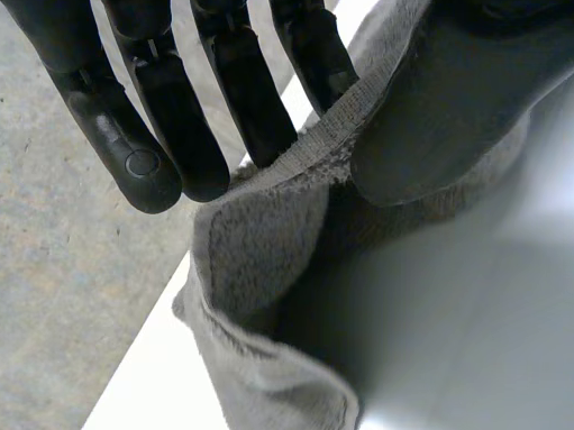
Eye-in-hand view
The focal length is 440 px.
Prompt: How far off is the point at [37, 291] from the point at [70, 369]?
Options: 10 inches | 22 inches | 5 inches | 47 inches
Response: 5 inches

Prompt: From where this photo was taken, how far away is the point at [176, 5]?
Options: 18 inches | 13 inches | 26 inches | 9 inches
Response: 26 inches

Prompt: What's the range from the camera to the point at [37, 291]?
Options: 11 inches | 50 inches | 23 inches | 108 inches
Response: 23 inches

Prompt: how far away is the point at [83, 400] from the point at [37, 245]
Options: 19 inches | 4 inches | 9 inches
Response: 9 inches

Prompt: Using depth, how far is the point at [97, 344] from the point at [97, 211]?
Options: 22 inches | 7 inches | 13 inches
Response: 7 inches

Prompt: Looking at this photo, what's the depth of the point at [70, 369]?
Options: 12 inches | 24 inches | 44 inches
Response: 24 inches

